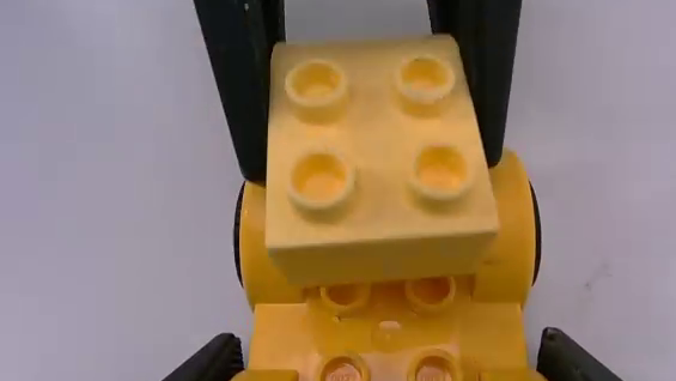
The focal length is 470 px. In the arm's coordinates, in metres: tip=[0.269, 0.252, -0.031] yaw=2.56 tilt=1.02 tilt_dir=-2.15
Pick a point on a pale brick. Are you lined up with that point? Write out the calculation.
Pale brick: at (381, 152)
Going straight down, the gripper lands at: (387, 358)
Error right in the image ≈ -0.001 m
Error up in the image ≈ 0.021 m
Image right, in the arm's axes = (cos(yaw), sin(yaw)) = (cos(2.56), sin(2.56)) = (-0.836, 0.549)
Image up, in the arm's axes = (-sin(yaw), cos(yaw)) = (-0.549, -0.836)
Move = error right * image right + error up * image up = -0.001 * (-0.836, 0.549) + 0.021 * (-0.549, -0.836) = (-0.011, -0.018) m
New position = tip + move = (0.269, 0.252) + (-0.011, -0.018) = (0.258, 0.234) m
Length of the move = sqrt((-0.011)^2 + (-0.018)^2) = 0.021 m
Lined up (within 0.02 m)? 0.021 >= 0.02, so no
